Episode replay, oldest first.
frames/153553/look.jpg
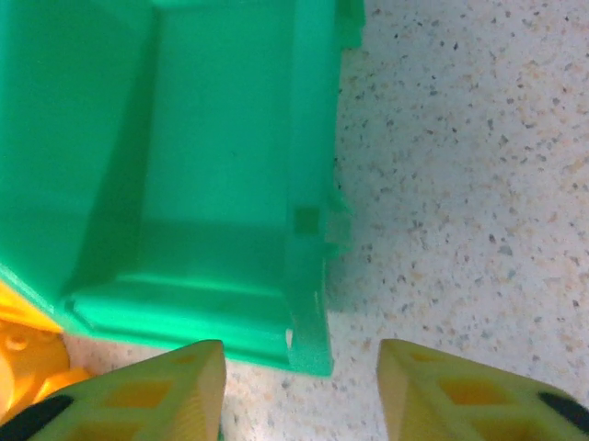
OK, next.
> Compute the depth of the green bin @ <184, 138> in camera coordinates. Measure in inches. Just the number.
7.3
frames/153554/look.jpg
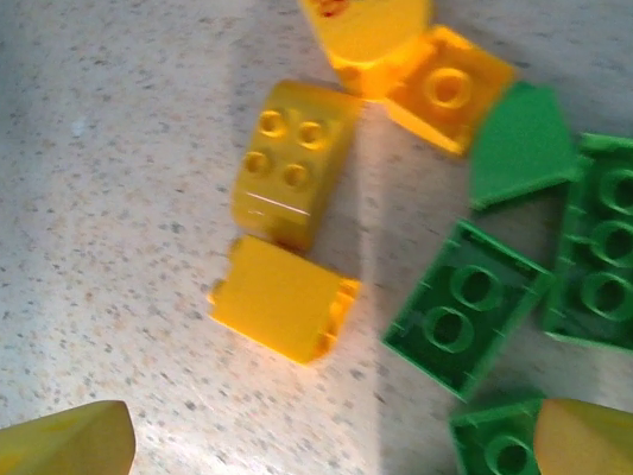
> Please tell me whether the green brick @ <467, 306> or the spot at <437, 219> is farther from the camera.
spot at <437, 219>
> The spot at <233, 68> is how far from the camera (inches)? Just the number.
8.0
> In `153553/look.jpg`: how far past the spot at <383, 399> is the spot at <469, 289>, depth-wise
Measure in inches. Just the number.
2.5
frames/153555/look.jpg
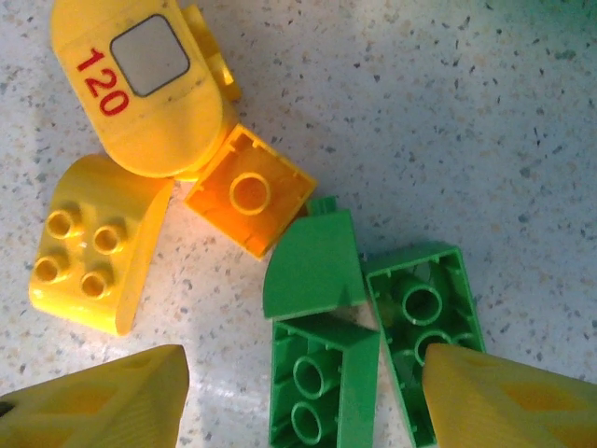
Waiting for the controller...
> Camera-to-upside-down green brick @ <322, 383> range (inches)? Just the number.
4.6
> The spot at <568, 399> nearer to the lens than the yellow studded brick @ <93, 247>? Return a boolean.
True
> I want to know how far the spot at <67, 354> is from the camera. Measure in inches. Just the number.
5.7
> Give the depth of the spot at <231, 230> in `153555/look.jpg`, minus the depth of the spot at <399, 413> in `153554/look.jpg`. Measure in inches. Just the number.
-1.9
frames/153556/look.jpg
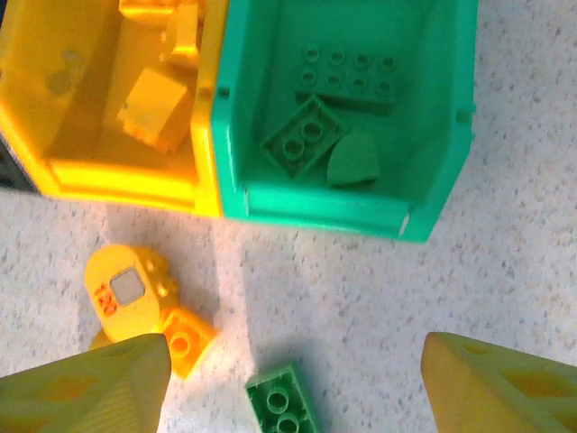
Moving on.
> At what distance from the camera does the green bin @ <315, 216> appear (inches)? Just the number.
8.0
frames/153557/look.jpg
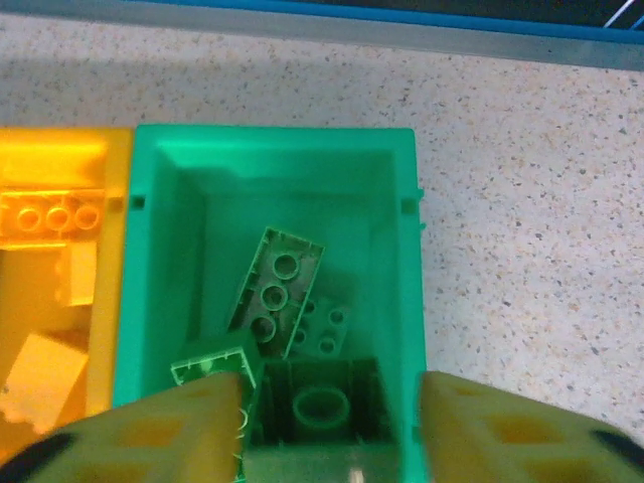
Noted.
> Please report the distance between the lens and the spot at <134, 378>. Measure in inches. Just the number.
5.9
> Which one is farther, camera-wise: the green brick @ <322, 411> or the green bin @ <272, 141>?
green bin
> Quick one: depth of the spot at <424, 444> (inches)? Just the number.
3.5
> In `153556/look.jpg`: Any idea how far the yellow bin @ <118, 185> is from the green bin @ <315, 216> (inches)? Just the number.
4.8
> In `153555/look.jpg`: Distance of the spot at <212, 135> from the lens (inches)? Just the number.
4.2
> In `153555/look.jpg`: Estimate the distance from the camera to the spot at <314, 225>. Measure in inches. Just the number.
4.3
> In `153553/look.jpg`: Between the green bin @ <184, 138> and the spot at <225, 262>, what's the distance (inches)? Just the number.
2.7
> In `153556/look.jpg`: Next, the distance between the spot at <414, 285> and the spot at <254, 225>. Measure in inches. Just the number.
4.5
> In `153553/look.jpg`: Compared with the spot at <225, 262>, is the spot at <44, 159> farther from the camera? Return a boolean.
False
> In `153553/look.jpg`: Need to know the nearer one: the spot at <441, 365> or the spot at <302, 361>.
spot at <441, 365>
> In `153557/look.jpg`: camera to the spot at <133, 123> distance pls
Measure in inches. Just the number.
9.9
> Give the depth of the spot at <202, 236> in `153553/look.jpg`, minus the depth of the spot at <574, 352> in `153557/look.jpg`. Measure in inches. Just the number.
-1.9
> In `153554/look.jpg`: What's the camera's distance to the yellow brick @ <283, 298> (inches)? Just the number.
5.9
